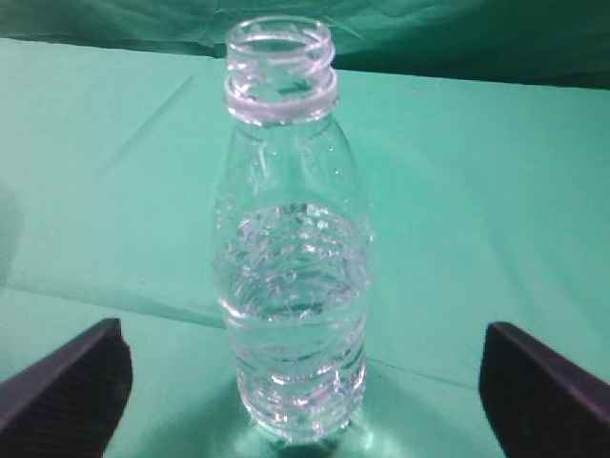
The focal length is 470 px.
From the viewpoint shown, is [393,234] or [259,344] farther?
[393,234]

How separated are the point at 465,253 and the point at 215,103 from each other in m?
0.30

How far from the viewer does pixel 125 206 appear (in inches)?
14.23

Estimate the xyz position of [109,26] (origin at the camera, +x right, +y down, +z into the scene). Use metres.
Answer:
(-0.250, -0.234, 0.596)

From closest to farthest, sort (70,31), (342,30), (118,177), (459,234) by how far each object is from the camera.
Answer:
(459,234)
(118,177)
(342,30)
(70,31)

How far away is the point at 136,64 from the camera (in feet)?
1.83

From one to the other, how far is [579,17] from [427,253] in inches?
12.87

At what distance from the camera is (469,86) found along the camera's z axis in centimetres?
48.9

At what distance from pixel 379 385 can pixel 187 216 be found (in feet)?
0.62

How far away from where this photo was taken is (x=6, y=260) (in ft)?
1.05

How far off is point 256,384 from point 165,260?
0.515ft

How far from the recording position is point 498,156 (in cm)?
39.4

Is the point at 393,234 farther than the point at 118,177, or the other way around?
the point at 118,177

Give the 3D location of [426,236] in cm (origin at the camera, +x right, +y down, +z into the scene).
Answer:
(8.3, 1.7, 32.6)

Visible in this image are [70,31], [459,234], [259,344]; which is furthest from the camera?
[70,31]

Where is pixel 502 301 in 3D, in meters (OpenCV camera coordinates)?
(0.116, 0.054, 0.280)

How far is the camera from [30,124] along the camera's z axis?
0.45m

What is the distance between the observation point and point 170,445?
0.740 feet

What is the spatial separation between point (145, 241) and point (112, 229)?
1.15 inches

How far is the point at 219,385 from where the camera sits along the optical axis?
0.25 meters

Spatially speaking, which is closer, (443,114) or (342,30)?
(443,114)

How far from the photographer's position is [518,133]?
41.7 centimetres

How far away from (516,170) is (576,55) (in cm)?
20.5
